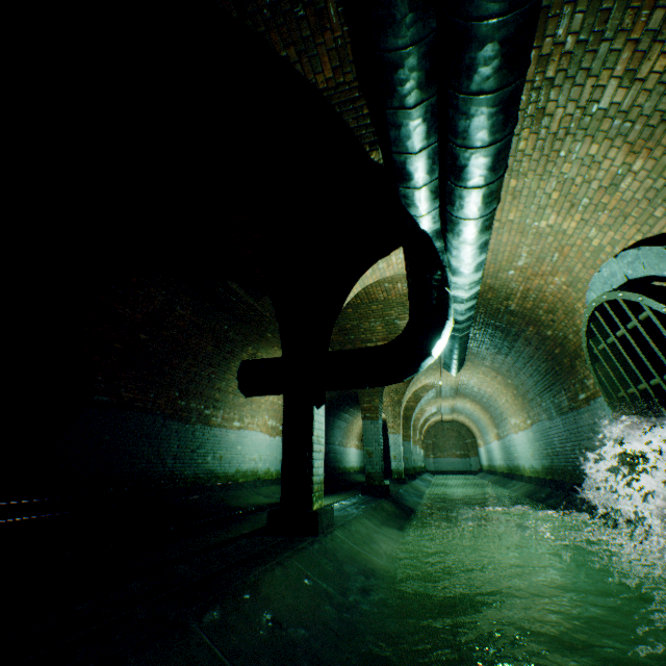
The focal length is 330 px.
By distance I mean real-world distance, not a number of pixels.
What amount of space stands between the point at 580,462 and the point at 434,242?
683 centimetres

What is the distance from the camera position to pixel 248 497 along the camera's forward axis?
34.0ft

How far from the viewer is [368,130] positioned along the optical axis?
3766 millimetres

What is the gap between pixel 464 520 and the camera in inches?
292

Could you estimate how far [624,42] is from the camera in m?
2.88

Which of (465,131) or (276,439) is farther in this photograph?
(276,439)

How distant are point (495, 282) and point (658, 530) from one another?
464 cm

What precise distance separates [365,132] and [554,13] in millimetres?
1851

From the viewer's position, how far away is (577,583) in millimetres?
3545

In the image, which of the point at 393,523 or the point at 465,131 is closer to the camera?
the point at 465,131

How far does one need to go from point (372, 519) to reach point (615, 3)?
6.35 meters

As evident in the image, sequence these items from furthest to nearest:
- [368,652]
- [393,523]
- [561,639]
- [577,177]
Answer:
[393,523]
[577,177]
[561,639]
[368,652]

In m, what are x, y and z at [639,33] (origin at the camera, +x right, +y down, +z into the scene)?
(2.57, -2.51, 2.79)

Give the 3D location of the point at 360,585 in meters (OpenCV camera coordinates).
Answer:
(0.24, 2.19, 2.90)

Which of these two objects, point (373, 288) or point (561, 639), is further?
point (373, 288)

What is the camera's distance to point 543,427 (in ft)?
33.1

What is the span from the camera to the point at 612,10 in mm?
2750

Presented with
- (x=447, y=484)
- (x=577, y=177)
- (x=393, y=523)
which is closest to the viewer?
(x=577, y=177)

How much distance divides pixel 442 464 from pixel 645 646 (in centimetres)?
3083

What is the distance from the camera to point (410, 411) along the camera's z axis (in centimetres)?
1797

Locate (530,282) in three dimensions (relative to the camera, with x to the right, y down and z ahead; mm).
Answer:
(3886, -995, 6562)

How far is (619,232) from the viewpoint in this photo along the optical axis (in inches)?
172

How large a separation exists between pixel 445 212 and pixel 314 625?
4.26 meters
